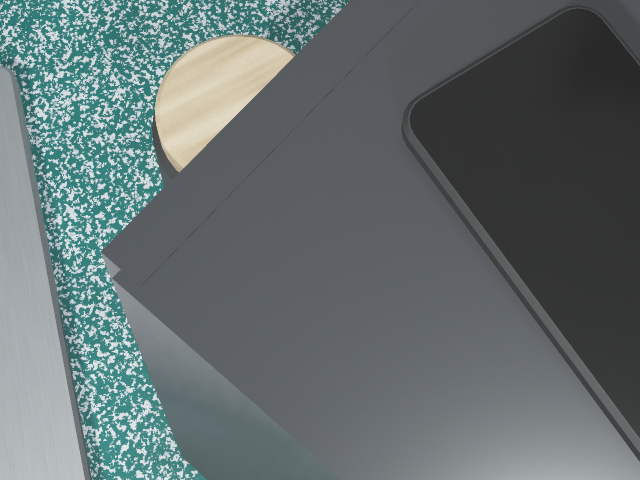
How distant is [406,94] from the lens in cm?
45.1

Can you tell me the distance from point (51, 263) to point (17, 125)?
0.069 metres

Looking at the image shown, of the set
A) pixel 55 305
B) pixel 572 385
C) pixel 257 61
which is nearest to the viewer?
pixel 572 385

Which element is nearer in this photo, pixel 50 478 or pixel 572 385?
pixel 572 385

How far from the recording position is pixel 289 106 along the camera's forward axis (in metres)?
0.449

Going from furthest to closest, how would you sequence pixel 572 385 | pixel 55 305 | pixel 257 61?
pixel 55 305 > pixel 257 61 > pixel 572 385

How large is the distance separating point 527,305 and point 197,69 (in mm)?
239

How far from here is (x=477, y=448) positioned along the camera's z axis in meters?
0.415

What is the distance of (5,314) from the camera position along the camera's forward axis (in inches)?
26.73

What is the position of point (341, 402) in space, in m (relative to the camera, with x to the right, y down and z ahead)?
(0.006, 0.045, 0.419)

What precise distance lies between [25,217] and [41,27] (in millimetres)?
105

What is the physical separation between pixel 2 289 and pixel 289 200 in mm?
280

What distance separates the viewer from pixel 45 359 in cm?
67.2

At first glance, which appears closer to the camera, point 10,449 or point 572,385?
point 572,385

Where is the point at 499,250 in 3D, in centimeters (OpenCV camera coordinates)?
(5.1, 0.3, 42.6)

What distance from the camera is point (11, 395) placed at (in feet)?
2.186

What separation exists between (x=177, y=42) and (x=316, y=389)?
0.354 meters

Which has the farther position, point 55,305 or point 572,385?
point 55,305

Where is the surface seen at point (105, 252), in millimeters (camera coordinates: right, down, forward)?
(-62, 4, 433)

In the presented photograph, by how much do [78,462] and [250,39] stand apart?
198 millimetres

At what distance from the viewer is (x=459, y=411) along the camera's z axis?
16.49 inches

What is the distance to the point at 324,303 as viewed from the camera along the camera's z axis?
429 millimetres

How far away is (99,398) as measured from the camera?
67.8 centimetres
